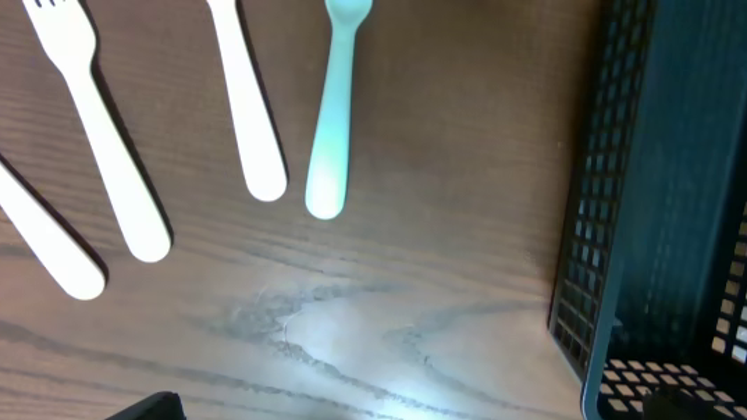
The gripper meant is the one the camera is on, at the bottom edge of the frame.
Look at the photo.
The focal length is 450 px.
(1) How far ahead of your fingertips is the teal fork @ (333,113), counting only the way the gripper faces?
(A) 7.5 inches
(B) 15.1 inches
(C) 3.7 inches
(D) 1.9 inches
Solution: A
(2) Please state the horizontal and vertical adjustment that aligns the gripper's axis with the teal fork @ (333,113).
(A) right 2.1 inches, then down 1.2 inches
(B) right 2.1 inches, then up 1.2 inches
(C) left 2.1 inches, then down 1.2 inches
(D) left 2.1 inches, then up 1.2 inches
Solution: D
